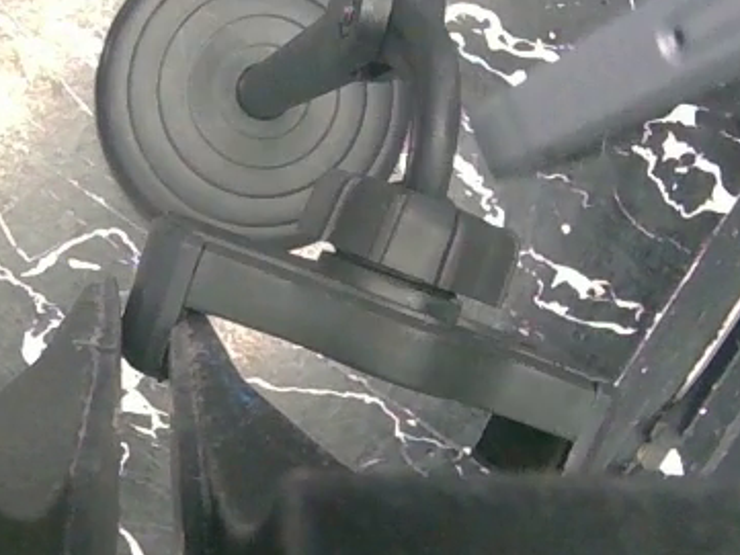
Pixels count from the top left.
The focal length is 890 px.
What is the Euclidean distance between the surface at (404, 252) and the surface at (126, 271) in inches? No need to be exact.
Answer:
8 in
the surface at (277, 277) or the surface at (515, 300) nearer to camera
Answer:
The surface at (277, 277)
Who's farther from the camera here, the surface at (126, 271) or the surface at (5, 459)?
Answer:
The surface at (126, 271)
